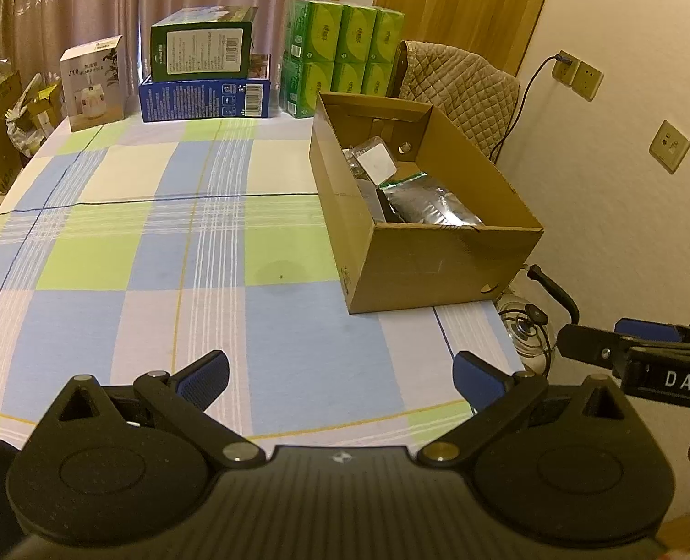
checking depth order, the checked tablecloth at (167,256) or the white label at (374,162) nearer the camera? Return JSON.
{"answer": "checked tablecloth"}
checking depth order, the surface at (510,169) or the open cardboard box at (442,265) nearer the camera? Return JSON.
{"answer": "open cardboard box at (442,265)"}
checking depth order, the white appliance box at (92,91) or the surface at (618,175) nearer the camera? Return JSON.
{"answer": "white appliance box at (92,91)"}
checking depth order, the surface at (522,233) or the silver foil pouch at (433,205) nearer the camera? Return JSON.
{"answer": "surface at (522,233)"}
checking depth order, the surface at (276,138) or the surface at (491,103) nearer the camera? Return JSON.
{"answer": "surface at (276,138)"}
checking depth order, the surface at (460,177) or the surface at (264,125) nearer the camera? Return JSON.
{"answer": "surface at (460,177)"}
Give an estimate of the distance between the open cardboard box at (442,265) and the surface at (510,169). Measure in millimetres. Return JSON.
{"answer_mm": 829}
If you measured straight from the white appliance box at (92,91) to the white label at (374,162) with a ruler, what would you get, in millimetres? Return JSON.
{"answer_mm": 618}
